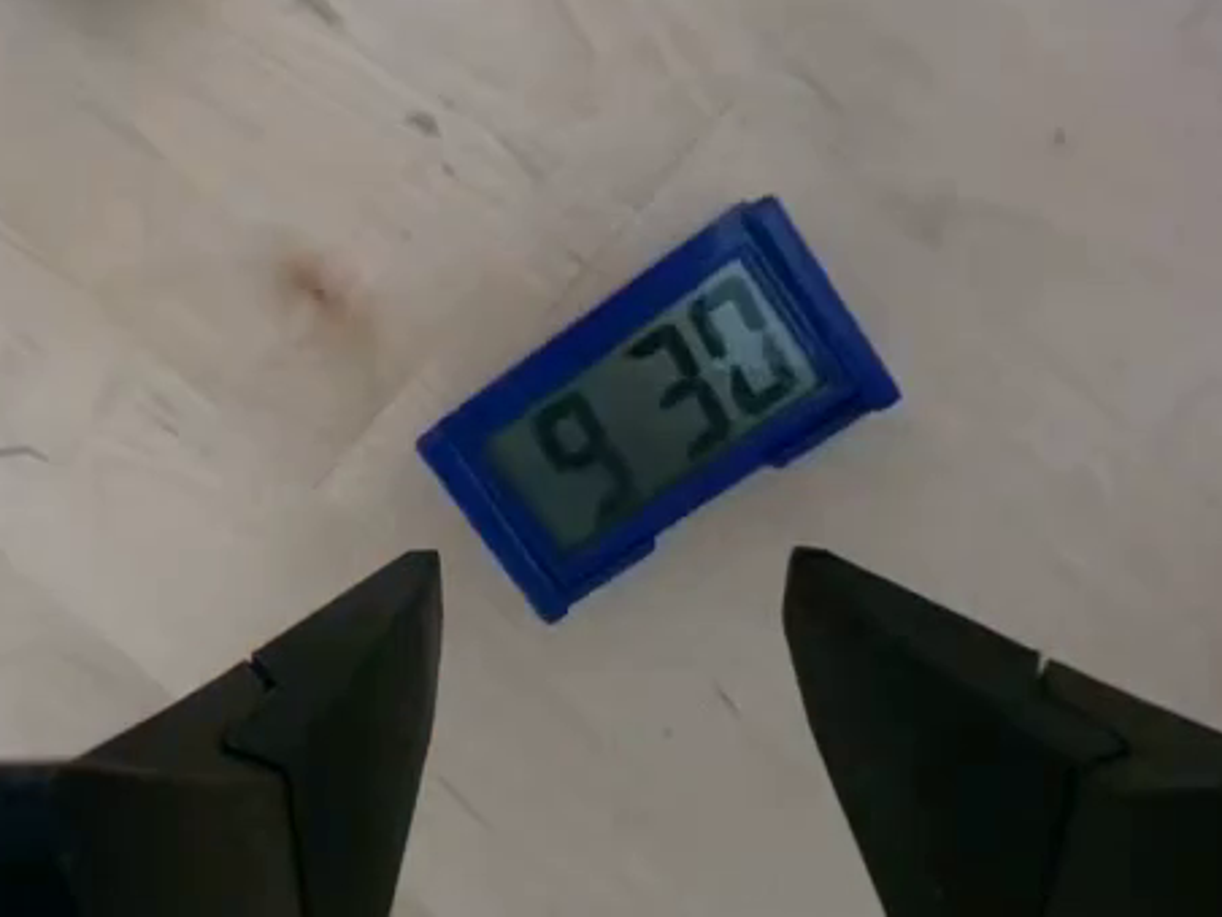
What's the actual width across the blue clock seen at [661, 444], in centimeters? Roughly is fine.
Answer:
4 centimeters, roughly.
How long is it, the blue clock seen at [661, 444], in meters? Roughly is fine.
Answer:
Roughly 0.07 meters.
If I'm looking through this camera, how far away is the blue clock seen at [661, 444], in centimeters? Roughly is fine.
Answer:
About 14 centimeters.
